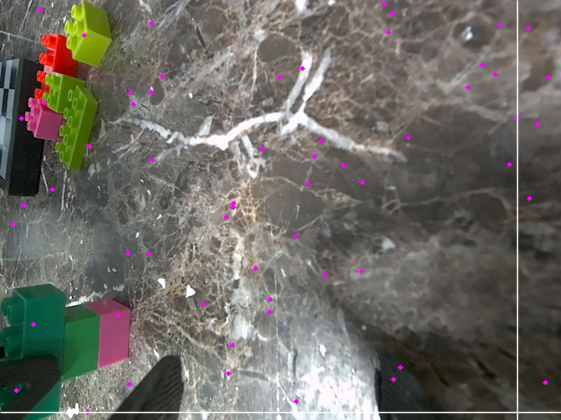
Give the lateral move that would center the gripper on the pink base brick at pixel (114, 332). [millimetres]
107 mm left
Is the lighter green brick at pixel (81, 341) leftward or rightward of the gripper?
left
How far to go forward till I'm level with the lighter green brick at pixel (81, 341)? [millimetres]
approximately 65 mm
